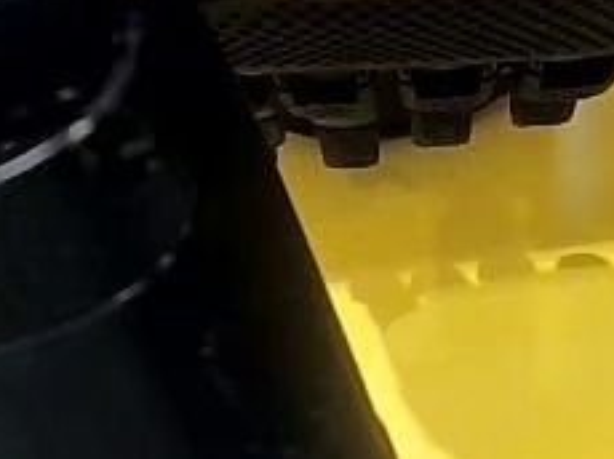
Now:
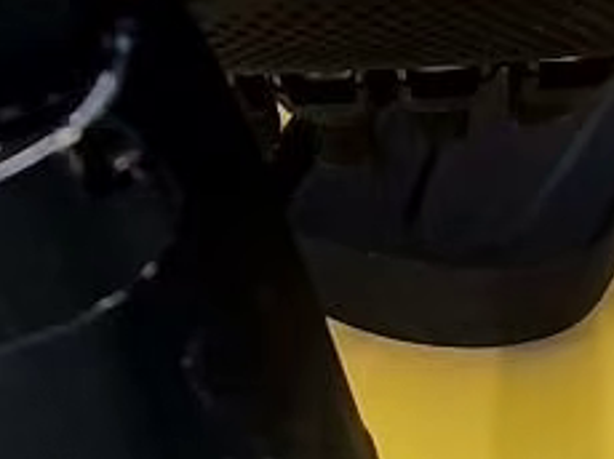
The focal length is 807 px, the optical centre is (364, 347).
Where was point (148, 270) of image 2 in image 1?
on the gripper
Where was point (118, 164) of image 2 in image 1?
on the gripper
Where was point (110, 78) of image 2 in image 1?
on the gripper
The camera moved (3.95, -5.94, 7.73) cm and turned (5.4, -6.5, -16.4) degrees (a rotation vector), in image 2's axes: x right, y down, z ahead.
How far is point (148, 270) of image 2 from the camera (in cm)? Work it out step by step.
Match in image 1: it moves with the camera, so can't triangulate
Depth ≈ 5.4 cm
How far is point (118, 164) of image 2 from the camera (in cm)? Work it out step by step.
Match in image 1: it moves with the camera, so can't triangulate
Depth ≈ 5.1 cm
